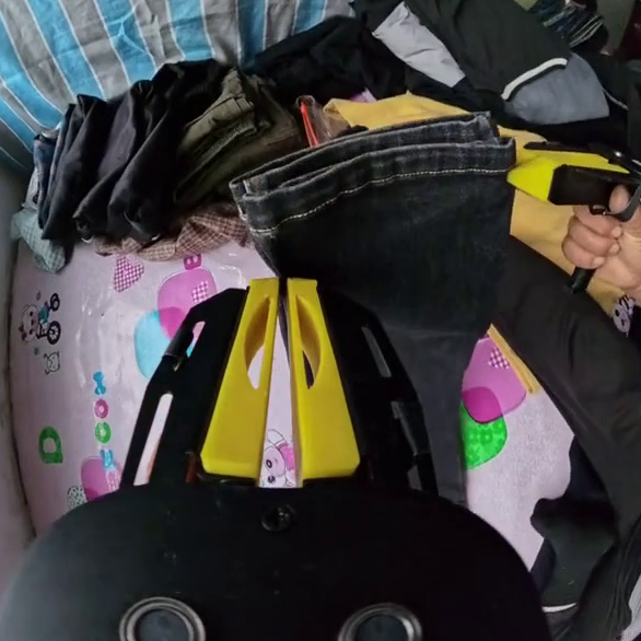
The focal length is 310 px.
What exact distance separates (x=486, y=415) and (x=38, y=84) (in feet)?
3.590

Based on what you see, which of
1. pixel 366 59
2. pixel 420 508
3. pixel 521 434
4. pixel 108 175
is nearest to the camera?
pixel 420 508

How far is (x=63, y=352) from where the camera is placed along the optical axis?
517mm

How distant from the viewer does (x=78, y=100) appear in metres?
0.325

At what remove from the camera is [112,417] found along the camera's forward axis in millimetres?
486

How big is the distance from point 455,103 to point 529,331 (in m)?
0.459

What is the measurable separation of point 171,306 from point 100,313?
0.588ft

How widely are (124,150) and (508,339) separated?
2.190 feet

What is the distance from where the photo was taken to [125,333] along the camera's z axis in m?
0.521

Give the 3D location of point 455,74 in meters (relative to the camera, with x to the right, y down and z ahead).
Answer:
(0.301, -0.482, 0.473)

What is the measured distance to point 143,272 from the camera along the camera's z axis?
548 mm

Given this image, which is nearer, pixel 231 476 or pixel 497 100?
pixel 231 476

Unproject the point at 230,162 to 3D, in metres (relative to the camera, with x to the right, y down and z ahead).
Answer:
(-0.143, -0.259, 0.443)

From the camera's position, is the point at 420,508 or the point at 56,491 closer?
the point at 420,508

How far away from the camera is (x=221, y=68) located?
1.563ft

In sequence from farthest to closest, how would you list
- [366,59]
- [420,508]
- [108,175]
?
[366,59], [108,175], [420,508]

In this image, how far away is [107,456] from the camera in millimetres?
468

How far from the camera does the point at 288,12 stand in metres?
0.457

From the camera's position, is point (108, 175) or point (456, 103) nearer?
point (108, 175)

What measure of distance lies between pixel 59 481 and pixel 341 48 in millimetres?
1154

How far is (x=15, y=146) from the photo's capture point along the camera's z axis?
473 mm

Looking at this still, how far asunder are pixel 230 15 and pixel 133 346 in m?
0.709

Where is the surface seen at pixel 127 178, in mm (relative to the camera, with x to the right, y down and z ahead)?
(-259, -191, 332)
